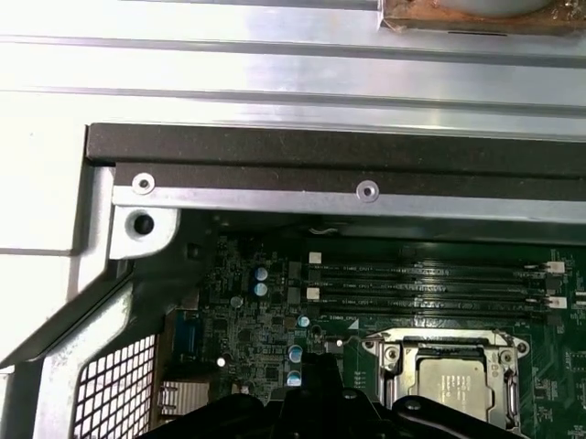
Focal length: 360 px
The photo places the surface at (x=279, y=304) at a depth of 22.4 centimeters.
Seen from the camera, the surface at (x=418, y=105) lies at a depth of 26.4 centimeters.
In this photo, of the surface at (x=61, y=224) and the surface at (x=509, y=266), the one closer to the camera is the surface at (x=61, y=224).
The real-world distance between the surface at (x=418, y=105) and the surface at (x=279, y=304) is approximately 17.4 centimeters.
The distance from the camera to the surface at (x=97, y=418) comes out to 13.0 centimeters.
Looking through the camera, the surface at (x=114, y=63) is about 26.6 centimeters away.
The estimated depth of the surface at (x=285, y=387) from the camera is 21.7 centimeters.
